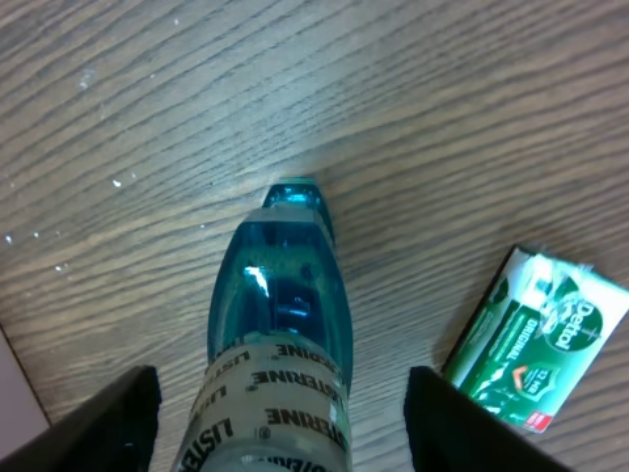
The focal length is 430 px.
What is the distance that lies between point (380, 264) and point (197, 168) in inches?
4.48

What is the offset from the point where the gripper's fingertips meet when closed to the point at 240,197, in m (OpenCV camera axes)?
(-0.032, -0.056, 0.136)

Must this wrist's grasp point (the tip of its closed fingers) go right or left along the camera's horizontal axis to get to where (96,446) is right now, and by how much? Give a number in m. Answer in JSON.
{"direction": "left", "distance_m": 0.026}

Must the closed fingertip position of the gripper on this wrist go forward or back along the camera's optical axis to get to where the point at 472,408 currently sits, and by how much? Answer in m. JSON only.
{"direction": "back", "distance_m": 0.021}

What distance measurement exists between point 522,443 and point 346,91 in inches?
7.43

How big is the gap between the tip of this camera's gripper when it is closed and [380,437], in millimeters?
199

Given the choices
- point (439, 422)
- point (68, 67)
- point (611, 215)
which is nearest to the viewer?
point (439, 422)

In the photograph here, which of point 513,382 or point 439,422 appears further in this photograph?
point 513,382

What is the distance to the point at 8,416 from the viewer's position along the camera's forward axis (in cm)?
22.8

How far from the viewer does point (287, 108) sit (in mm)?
221

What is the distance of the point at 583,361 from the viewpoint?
0.734 feet

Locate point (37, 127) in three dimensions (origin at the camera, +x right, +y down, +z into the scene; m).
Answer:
(-0.153, -0.060, 0.220)

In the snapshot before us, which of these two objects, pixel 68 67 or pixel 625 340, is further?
pixel 625 340

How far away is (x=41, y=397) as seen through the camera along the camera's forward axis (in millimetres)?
255

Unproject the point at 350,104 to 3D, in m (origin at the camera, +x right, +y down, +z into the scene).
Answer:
(0.018, -0.068, 0.222)

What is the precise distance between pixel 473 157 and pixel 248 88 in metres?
0.123

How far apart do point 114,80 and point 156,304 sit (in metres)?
0.127

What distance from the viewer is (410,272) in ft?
0.794

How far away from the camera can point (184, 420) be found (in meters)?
0.261

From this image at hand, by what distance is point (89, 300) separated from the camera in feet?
0.794

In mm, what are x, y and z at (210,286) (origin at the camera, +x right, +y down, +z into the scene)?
(-60, 29, 241)

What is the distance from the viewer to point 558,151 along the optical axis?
23.0cm

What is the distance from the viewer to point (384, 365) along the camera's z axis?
0.835ft

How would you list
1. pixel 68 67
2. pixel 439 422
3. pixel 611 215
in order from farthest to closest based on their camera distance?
pixel 611 215
pixel 68 67
pixel 439 422

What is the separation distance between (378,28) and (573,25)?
0.094 m

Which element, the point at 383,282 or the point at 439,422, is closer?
the point at 439,422

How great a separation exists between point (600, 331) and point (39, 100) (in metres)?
0.312
